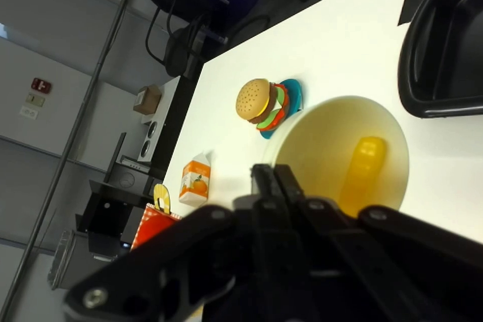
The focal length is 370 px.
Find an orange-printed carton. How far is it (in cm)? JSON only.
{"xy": [196, 174], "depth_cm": 68.8}
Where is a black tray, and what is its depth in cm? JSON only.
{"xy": [461, 57], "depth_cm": 34.7}
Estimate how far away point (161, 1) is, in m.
2.603
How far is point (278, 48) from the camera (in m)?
0.657
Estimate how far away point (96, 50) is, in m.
2.843
